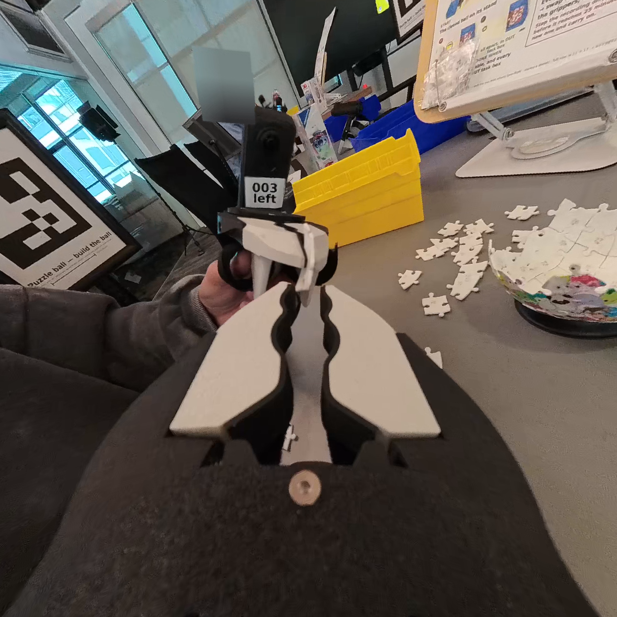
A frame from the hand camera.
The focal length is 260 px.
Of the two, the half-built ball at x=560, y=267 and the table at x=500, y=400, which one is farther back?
half-built ball
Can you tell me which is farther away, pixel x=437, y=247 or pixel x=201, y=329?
pixel x=437, y=247
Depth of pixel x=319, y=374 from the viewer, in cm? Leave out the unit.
31.6
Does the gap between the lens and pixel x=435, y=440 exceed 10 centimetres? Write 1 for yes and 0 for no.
0
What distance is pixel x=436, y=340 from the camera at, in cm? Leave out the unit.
27.7
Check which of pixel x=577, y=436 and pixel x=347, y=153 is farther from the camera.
pixel x=347, y=153
